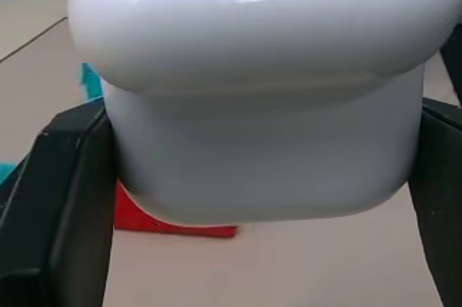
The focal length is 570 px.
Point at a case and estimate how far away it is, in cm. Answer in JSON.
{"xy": [262, 64], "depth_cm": 7.1}
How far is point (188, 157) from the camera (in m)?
0.086
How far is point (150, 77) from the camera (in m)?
0.073
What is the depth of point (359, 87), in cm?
7.8
